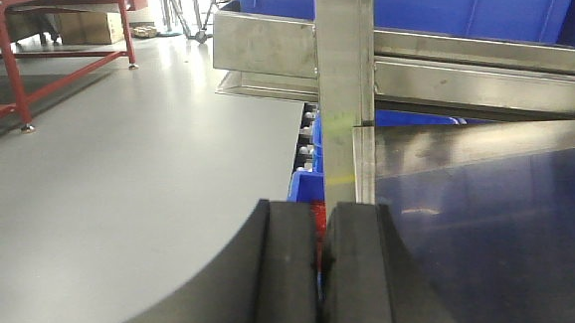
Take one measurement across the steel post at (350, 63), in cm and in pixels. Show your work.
Physical size ≈ 6.0 cm
Edges: (317, 64), (372, 63)
Apparent size = √((372 − 317)² + (64 − 63)²) = 55 px
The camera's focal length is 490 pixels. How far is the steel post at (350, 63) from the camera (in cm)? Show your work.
Distance = focal length × physical size / apparent size = 490 × 6.0 / 55 = 53.5 cm
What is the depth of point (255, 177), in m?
2.030
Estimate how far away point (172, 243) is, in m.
1.676
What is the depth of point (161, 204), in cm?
183.0
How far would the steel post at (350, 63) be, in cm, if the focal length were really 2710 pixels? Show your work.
Distance = focal length × physical size / apparent size = 2710 × 6.0 / 55 = 295.6 cm
